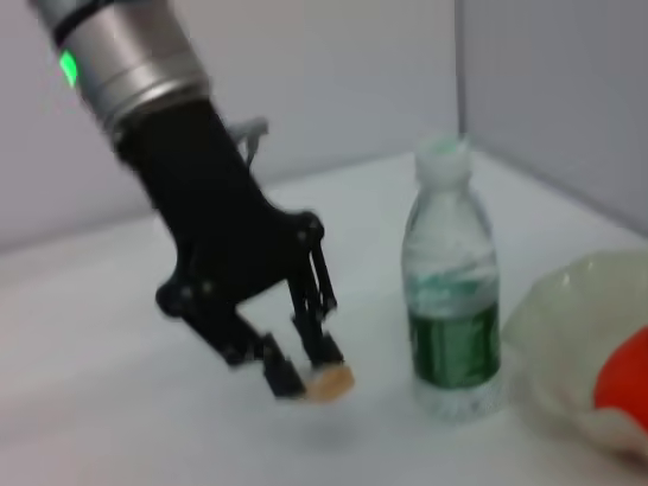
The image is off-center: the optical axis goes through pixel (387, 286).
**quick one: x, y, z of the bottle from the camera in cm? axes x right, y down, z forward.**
(3.6, -1.3, 42.3)

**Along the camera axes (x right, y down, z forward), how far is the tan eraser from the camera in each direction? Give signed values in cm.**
(-3.0, 5.4, 41.3)

